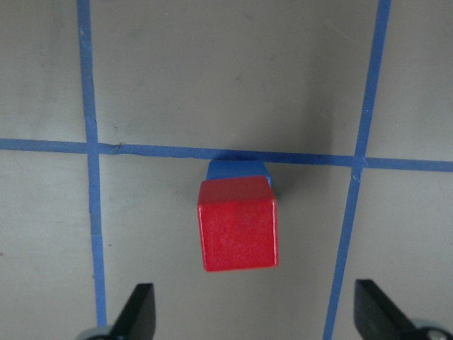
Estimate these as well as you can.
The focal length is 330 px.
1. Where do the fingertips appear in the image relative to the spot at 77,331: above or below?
In the image, the fingertips are above the spot at 77,331.
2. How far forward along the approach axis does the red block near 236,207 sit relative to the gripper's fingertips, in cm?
Around 3.5cm to go.
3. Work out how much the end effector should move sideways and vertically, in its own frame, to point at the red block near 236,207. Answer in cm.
Go 0.7cm to the left and 3.3cm up.
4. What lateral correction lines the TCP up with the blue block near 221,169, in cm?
I'd say 1.8cm to the left.
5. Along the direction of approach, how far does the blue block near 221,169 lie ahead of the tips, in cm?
Roughly 11.1cm ahead of the tips.
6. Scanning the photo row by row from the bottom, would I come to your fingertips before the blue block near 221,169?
Yes.
